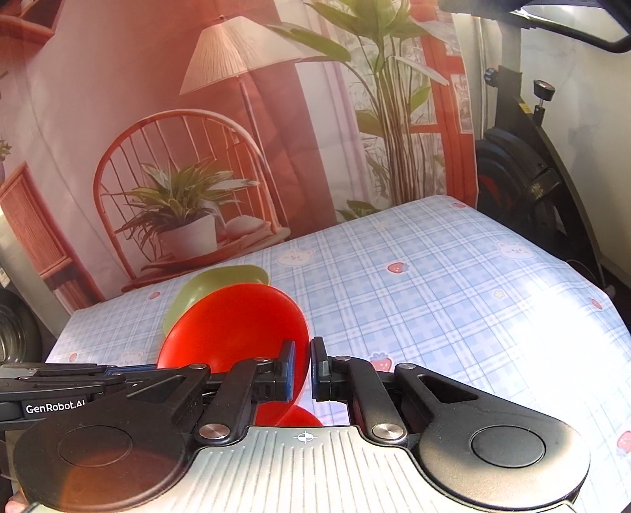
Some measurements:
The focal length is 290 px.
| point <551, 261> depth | 0.333 m |
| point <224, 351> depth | 0.195 m |
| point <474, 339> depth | 0.279 m |
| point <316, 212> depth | 0.673 m |
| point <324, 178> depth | 0.626 m |
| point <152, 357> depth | 0.398 m |
